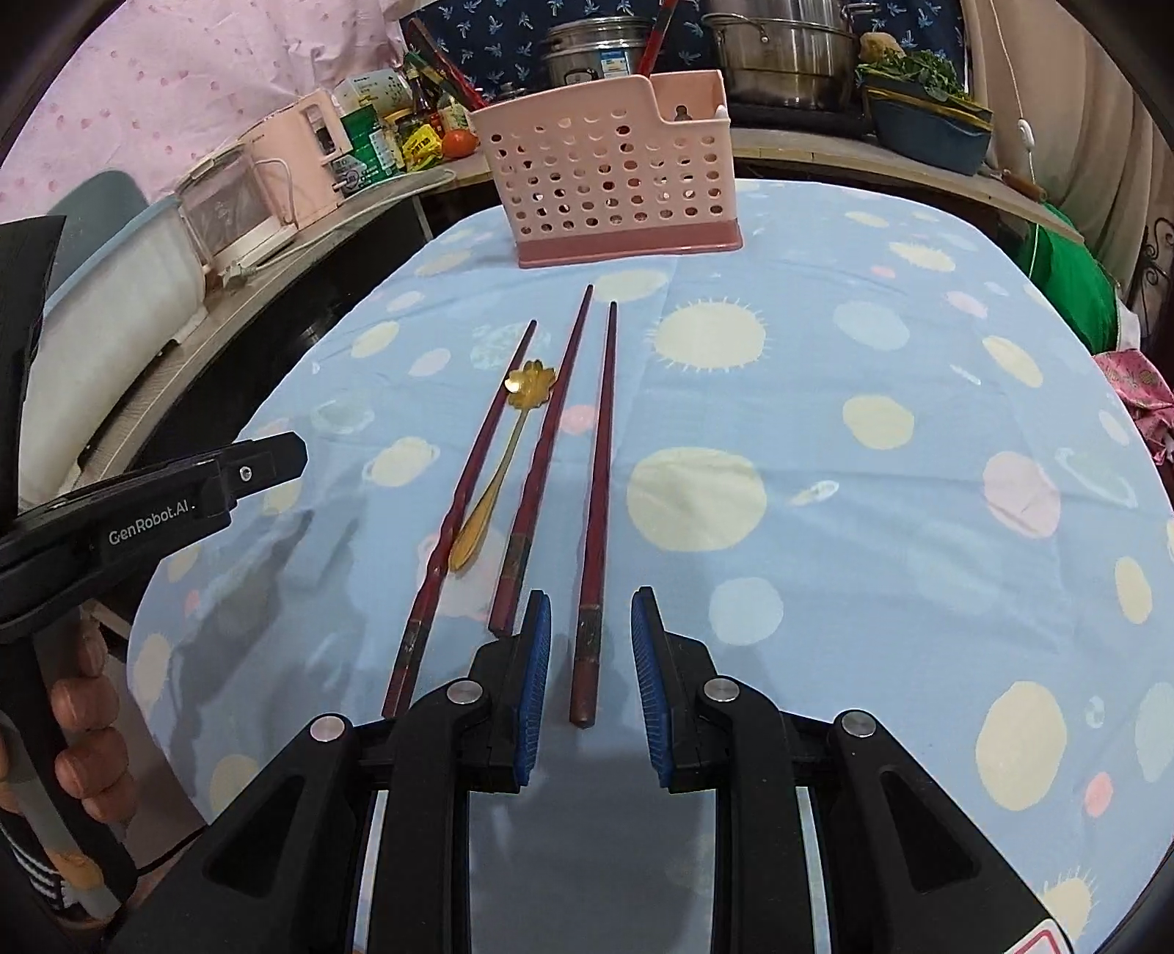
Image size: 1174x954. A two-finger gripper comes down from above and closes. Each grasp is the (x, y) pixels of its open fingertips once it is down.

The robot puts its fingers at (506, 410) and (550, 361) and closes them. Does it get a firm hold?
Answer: Yes

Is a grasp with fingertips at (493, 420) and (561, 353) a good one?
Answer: Yes

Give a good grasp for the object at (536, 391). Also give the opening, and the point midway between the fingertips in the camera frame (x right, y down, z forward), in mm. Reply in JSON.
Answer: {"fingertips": [[503, 409], [553, 361]], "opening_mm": 42, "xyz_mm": [-32, -56, 230]}

